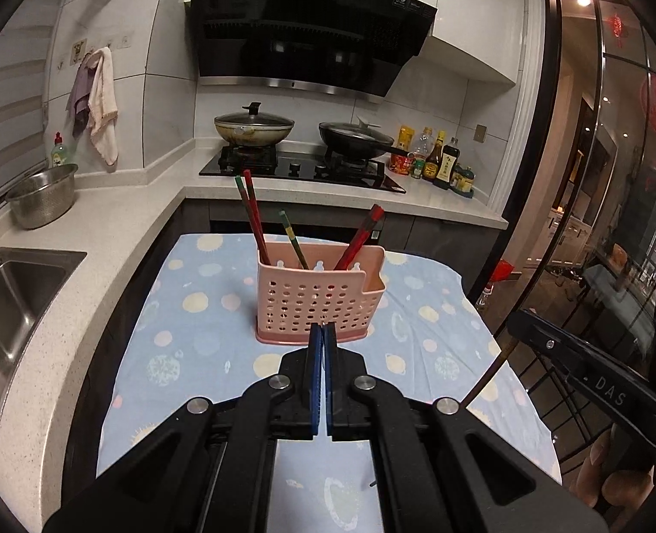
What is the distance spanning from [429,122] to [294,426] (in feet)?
5.180

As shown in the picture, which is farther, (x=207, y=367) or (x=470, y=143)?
(x=470, y=143)

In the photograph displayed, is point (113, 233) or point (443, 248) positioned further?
point (443, 248)

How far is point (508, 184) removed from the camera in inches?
38.85

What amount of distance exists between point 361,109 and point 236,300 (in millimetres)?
1171

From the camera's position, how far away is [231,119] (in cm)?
82.9

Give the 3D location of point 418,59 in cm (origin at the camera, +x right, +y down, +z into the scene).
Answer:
(48.9, -109.3, 103.0)

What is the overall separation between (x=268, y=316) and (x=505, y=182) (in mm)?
1204

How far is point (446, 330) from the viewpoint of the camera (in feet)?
1.574

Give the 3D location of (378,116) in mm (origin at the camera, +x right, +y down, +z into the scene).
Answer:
(269, -776, 1208)

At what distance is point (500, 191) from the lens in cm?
103.0

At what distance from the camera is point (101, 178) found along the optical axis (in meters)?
0.585

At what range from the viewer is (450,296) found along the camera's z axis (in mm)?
578

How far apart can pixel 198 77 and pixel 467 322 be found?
1431mm

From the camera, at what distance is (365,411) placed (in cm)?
7.2

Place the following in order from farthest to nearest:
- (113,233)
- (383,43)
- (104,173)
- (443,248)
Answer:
(443,248) > (383,43) > (104,173) > (113,233)

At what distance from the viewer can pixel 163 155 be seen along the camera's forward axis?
0.764 m

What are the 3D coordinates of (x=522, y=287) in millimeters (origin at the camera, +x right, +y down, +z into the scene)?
(2002, 223, 2185)

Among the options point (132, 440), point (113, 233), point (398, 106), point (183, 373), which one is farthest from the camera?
point (398, 106)

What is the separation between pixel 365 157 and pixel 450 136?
2.417 ft

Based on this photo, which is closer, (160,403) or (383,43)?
(160,403)

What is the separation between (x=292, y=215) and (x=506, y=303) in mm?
2050

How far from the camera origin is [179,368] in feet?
1.019
